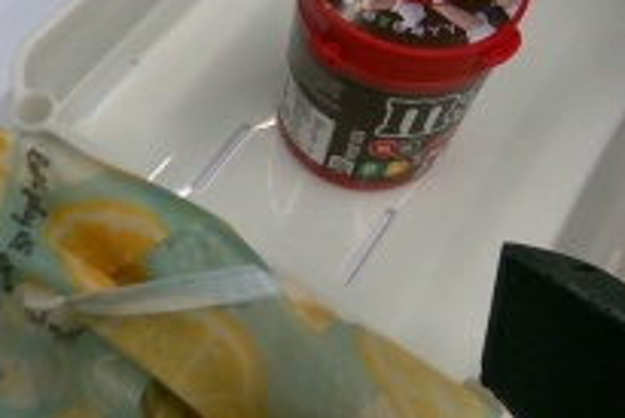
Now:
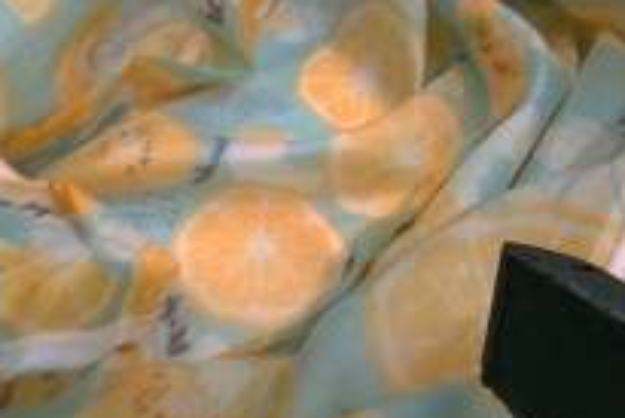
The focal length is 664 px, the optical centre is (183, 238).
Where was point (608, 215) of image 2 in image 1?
out of view
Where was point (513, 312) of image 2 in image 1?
on the gripper
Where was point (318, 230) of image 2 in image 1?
out of view
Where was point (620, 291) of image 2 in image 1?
on the gripper
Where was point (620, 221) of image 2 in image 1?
out of view
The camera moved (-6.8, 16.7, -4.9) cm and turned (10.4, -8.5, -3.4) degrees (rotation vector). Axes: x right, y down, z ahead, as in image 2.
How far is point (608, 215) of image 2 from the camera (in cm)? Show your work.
Match in image 1: out of view, so can't triangulate
Estimated depth ≈ 12.2 cm
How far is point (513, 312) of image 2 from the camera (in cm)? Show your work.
Match in image 1: it moves with the camera, so can't triangulate
Estimated depth ≈ 8.7 cm
